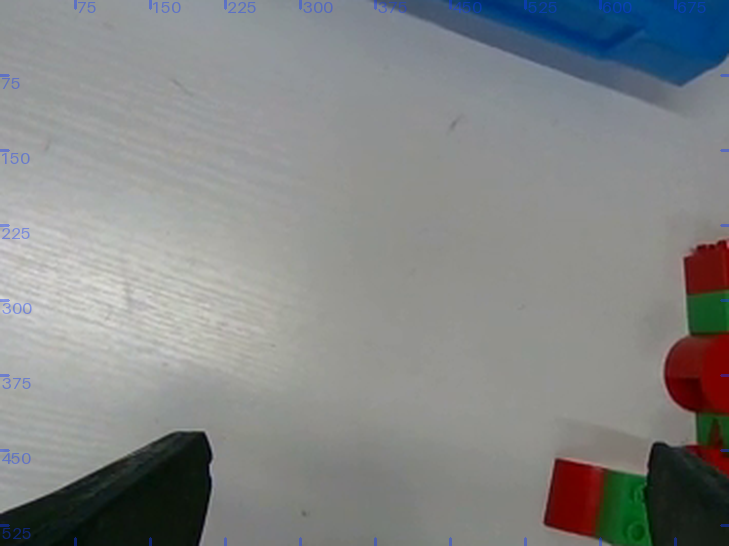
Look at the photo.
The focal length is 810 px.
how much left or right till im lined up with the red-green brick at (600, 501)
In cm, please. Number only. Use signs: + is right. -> 6.9
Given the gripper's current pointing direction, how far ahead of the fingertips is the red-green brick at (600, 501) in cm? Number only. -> 9.8
